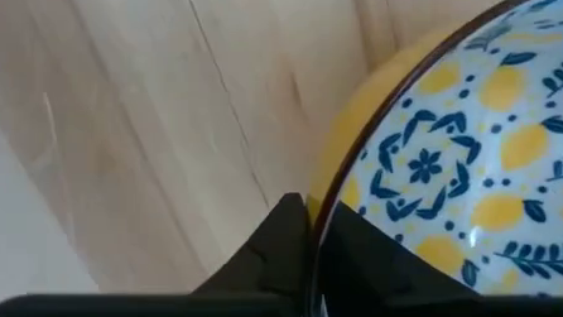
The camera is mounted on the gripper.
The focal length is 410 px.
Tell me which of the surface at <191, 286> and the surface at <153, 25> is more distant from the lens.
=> The surface at <191, 286>
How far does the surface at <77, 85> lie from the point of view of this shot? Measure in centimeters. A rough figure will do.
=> ~12 centimetres
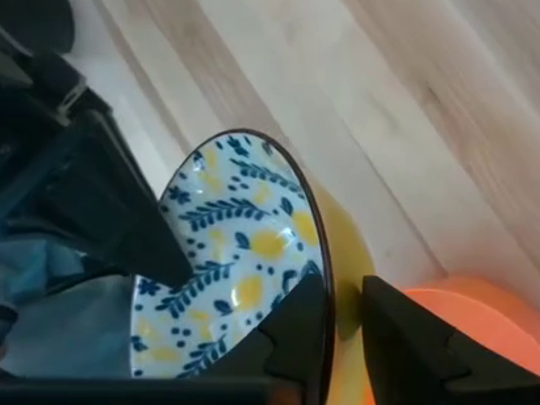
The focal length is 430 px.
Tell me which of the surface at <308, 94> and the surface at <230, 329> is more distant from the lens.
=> The surface at <308, 94>
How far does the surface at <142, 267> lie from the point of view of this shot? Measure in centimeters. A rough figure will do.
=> ~17 centimetres
